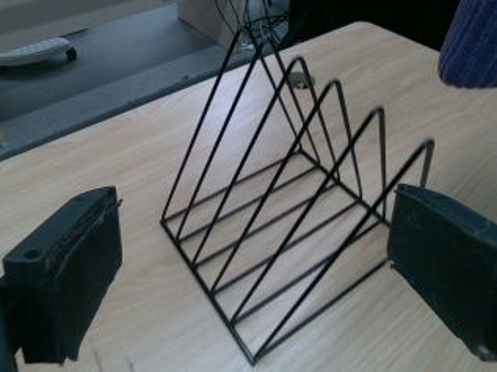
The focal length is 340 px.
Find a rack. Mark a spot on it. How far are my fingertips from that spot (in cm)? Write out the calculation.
Where the fingertips would meet: at (248, 206), depth ≈ 11.4 cm
Rack: at (276, 223), depth ≈ 34.6 cm
Forward = object depth − fingertip depth = 34.6 − 11.4 = 23.2 cm
Right of the fingertips ≈ 4.8 cm
Down from the fingertips ≈ 3.3 cm
Total distance = √(forward² + right² + down²) = √(23.2² + 4.8² + 3.3²) = 23.9 cm
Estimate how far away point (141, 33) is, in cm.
190.3
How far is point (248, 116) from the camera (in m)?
0.464
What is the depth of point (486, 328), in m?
0.064
